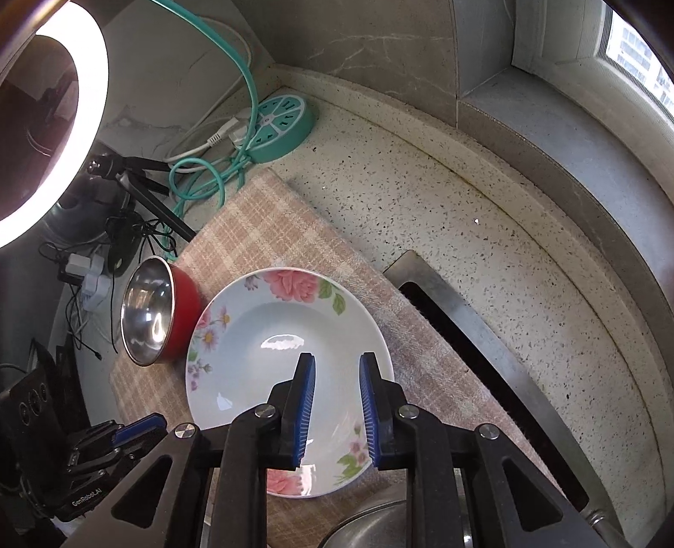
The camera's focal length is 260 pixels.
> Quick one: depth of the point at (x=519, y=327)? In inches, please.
Approximately 7 inches.
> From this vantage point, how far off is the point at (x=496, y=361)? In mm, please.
Approximately 184 millimetres.
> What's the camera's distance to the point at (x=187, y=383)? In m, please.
Approximately 0.20 metres.
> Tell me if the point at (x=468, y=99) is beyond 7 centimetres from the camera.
Yes.
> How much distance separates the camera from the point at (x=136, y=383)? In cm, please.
Approximately 27 centimetres.
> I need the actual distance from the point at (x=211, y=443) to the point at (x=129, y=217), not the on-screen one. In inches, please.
Approximately 22 inches.
